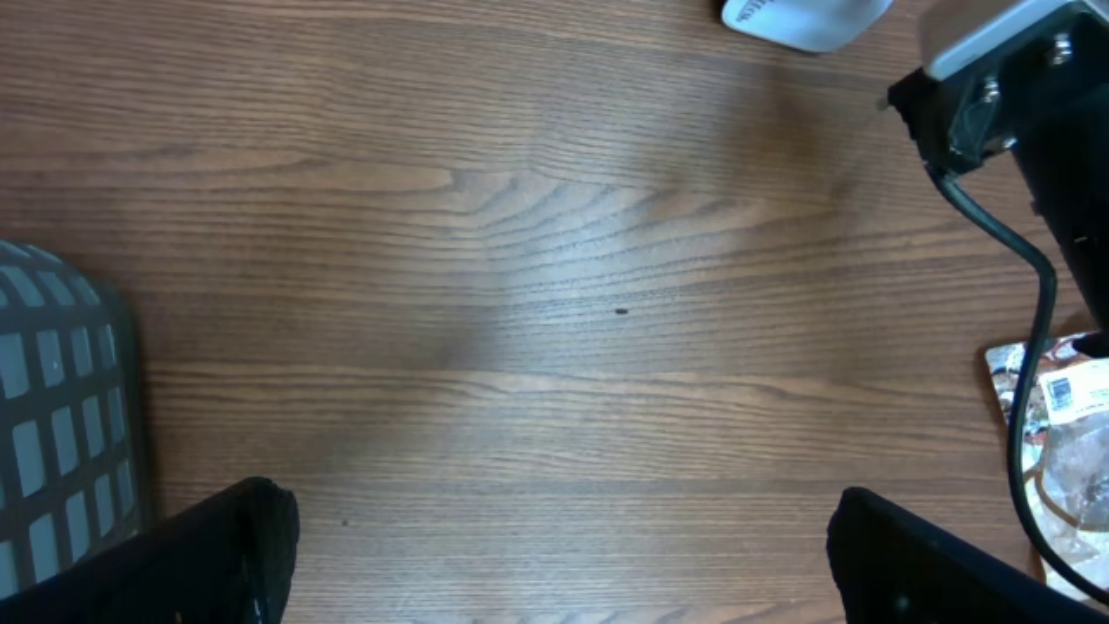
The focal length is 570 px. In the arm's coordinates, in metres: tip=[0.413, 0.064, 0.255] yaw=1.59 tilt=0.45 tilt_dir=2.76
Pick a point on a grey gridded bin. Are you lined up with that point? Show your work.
Grey gridded bin: pixel (75, 491)
Going straight down, the gripper lands at: (478, 350)
Error right in the image ≈ -0.170 m
Error up in the image ≈ -0.046 m
Image right, in the arm's axes = (cos(yaw), sin(yaw)) = (cos(1.59), sin(1.59)) = (-0.019, 1.000)
Image up, in the arm's axes = (-sin(yaw), cos(yaw)) = (-1.000, -0.019)
Move = error right × image right + error up × image up = -0.170 × (-0.019, 1.000) + (-0.046) × (-1.000, -0.019) = (0.049, -0.169) m
Goal = tip + move = (0.413, 0.064) + (0.049, -0.169) = (0.462, -0.105) m
Length of the move = √(0.049² + (-0.169)²) = 0.176 m
Lined up (within 0.02 m)? 0.176 ≥ 0.02, so no
